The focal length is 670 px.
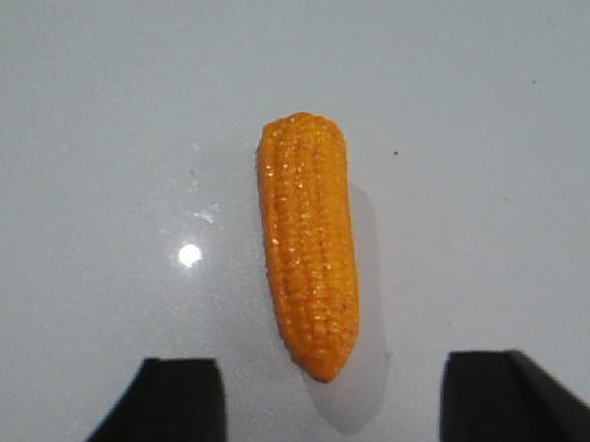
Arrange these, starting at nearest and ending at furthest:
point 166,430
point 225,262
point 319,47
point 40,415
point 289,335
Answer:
point 166,430 → point 289,335 → point 40,415 → point 225,262 → point 319,47

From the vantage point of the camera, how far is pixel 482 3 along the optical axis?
0.42m

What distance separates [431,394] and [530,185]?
0.12 m

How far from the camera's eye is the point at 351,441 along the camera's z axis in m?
0.29

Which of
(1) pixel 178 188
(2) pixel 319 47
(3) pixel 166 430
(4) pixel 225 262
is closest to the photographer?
(3) pixel 166 430

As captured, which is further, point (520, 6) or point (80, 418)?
point (520, 6)

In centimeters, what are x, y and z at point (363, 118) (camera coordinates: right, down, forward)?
(3.9, -5.8, 38.2)

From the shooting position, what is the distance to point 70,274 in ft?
1.14

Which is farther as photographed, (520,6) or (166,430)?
(520,6)

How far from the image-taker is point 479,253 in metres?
0.33

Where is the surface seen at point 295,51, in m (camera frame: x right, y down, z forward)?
(0.000, -0.105, 0.416)

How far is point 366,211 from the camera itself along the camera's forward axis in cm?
34.9

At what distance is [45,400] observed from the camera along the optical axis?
1.029ft

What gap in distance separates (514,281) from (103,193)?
0.723ft

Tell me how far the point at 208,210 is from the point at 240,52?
116 millimetres

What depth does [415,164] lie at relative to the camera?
0.36 m

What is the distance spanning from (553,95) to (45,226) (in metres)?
0.29

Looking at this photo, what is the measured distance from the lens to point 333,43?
416mm

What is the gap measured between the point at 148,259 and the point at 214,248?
0.111 ft

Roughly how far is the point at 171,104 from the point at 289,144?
0.11 metres

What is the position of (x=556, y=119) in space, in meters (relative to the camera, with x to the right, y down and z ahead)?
(0.143, -0.055, 0.366)

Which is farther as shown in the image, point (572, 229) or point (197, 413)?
point (572, 229)

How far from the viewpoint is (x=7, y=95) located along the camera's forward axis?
1.383 ft
